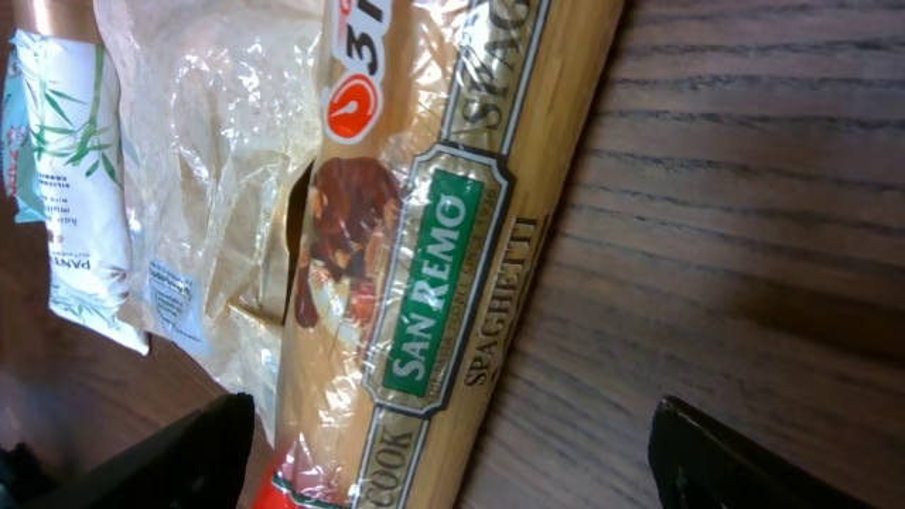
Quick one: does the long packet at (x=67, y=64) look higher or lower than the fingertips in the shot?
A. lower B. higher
B
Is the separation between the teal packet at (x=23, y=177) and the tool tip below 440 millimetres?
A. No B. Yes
B
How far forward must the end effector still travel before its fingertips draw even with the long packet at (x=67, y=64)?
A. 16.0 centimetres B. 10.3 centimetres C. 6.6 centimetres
A
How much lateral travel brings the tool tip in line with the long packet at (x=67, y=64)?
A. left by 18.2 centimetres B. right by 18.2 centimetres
A
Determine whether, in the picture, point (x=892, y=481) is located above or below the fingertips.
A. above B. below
B
